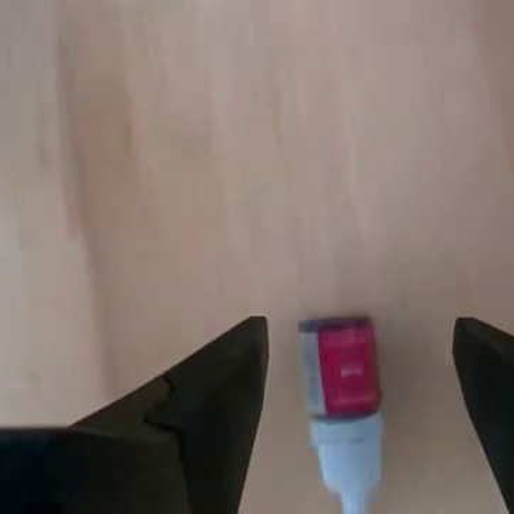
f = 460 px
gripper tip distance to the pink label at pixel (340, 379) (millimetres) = 12
